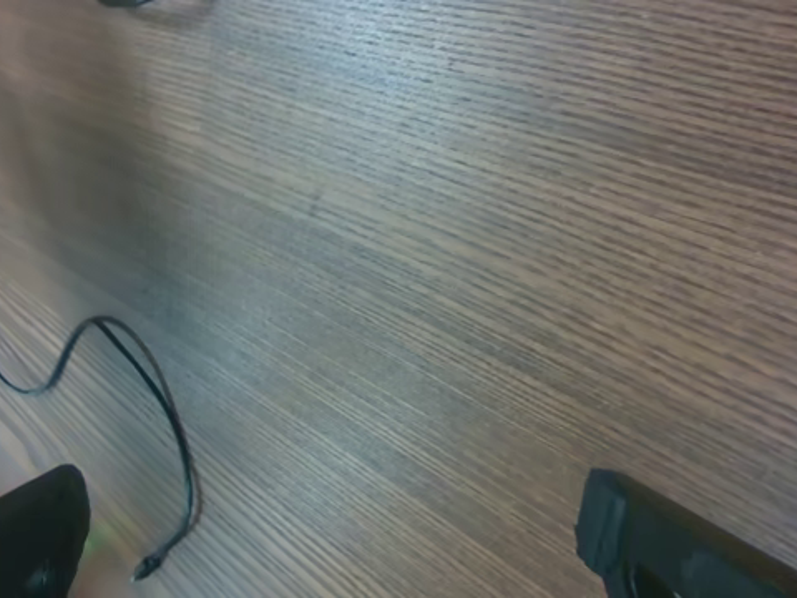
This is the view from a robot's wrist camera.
**Question:** The plug seen at x=148, y=567 — how far ahead of the fingertips along the approach axis?
**Answer:** 0.146 m

**Question:** How far should the hand move laterally to line up with the plug seen at x=148, y=567?
**Answer:** left by 0.114 m

**Question:** In the wrist image, what vertical offset does the plug seen at x=148, y=567 have from the end effector's pointing axis?
**Answer:** down by 0.202 m

